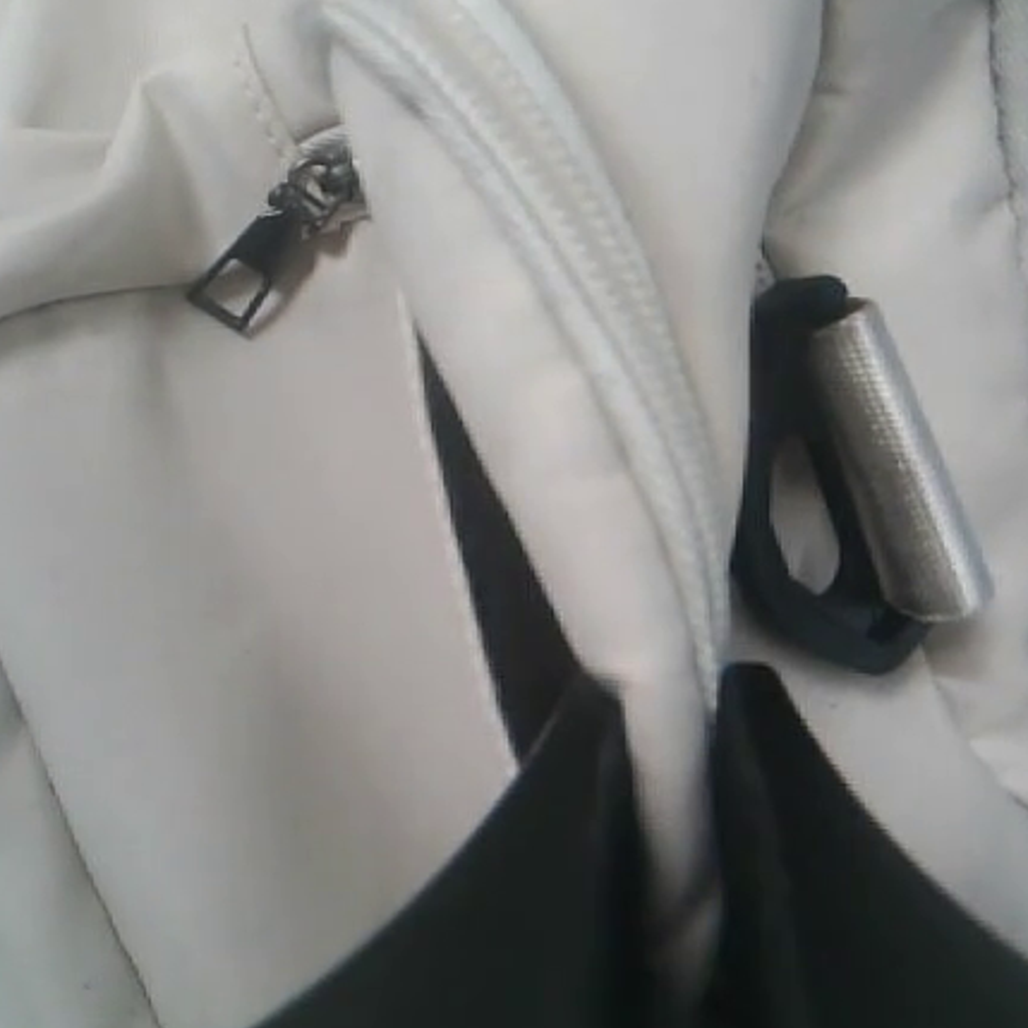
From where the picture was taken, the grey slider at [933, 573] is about 0.144 m away.
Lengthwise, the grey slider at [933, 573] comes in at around 0.040 m.
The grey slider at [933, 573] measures 0.011 m across.
